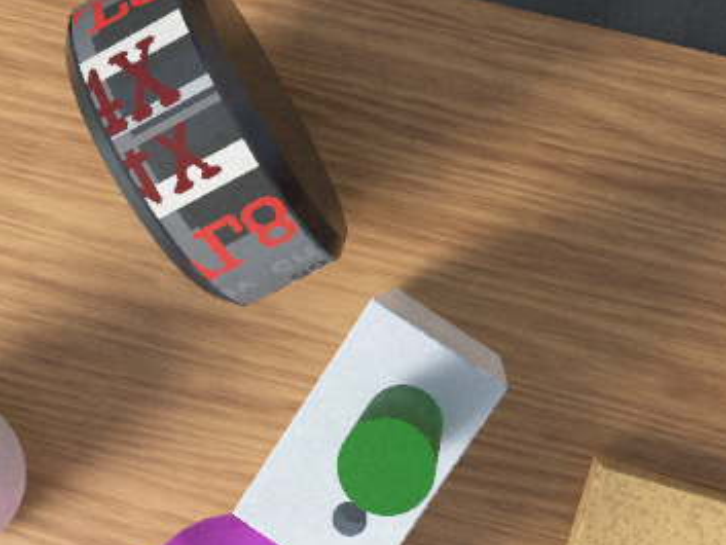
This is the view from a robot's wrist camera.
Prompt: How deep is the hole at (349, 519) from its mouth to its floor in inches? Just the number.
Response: 0.4

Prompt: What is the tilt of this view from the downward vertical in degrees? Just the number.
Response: 7

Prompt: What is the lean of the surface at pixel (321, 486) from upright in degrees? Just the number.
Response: 90

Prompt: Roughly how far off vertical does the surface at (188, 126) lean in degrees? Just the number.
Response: 81

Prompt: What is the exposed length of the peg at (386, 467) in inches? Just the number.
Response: 1.6

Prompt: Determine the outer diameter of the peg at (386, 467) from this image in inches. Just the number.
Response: 0.8

